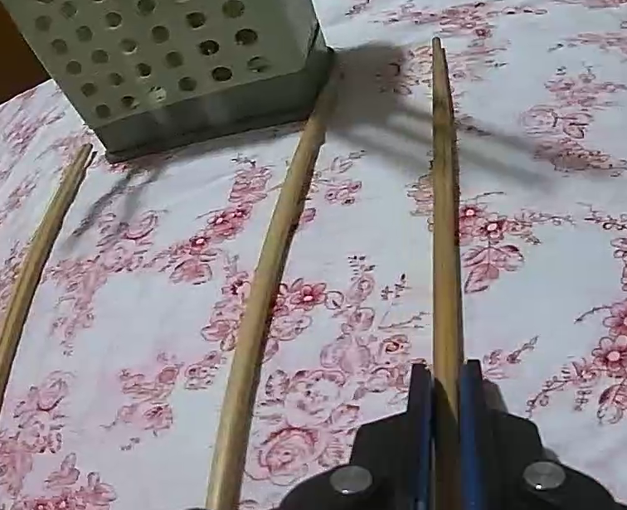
depth offset the surface at column 40, row 31 relative to the surface at column 178, row 405	4.2 cm
the surface at column 178, row 405 / the surface at column 40, row 31 distance	17.7 cm
the surface at column 196, row 144 distance to camera	24.1 cm
proximity winner the surface at column 268, row 73 vs the surface at column 340, row 454	the surface at column 340, row 454
dist the surface at column 175, row 285 to the surface at column 129, row 509	8.2 cm
depth of the surface at column 175, row 285	18.7 cm
line length the surface at column 268, row 73 to the surface at column 340, row 454	15.5 cm
the surface at column 129, row 509 observed depth	13.9 cm
